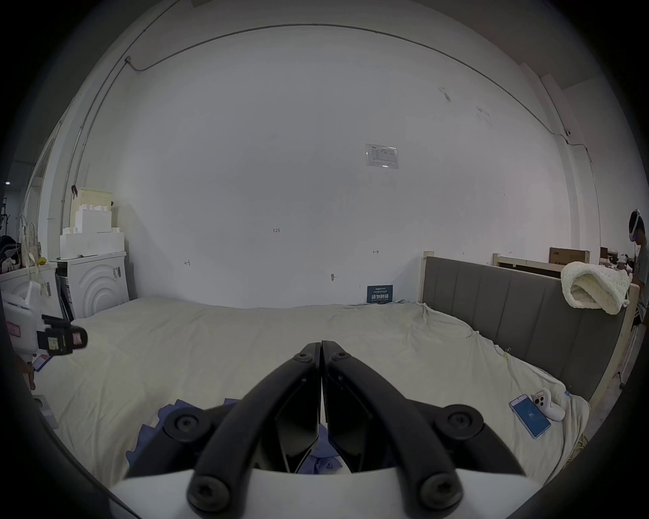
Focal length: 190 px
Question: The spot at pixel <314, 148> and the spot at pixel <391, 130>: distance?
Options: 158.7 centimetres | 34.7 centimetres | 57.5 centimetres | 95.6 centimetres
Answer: 57.5 centimetres

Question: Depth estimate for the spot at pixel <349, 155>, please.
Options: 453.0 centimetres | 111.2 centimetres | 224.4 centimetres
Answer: 111.2 centimetres

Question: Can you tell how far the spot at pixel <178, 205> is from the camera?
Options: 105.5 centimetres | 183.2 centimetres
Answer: 105.5 centimetres

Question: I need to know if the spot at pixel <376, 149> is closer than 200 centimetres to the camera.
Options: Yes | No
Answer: Yes

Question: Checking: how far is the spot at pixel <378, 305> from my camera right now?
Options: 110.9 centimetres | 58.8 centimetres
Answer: 110.9 centimetres

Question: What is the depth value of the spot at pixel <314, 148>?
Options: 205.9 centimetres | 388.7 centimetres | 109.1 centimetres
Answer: 109.1 centimetres

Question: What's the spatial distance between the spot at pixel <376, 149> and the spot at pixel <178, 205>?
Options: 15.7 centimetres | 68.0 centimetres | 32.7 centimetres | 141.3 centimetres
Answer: 141.3 centimetres

